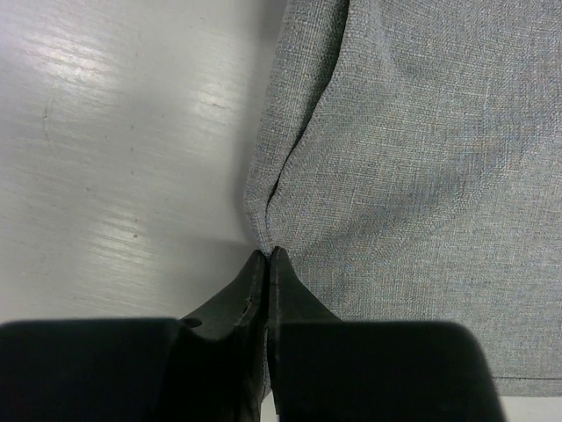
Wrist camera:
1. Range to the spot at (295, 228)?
About 15 cm.
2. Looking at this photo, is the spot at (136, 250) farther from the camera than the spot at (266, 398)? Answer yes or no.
Yes.
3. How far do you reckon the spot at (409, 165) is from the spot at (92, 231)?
About 14 cm.
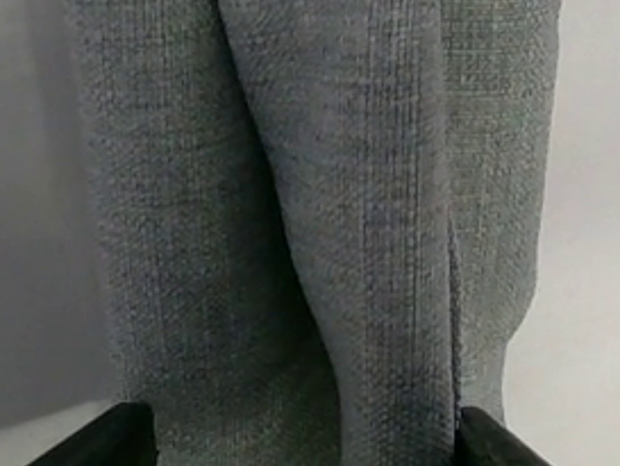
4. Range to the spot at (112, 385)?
About 16 cm.
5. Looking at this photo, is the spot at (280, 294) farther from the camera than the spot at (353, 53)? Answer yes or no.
Yes.
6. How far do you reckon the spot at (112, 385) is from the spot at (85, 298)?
About 2 cm.
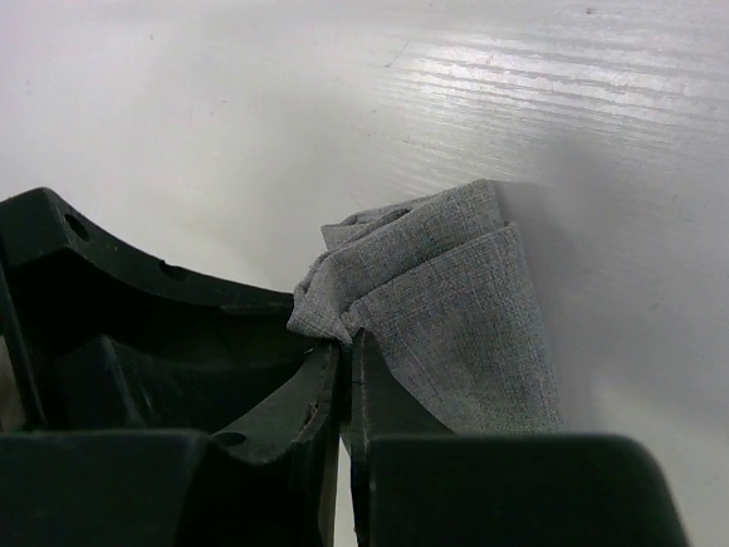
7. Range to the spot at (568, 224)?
About 15 cm.
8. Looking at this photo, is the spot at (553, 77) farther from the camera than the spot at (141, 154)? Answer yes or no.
No.
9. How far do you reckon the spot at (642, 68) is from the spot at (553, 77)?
About 2 cm.
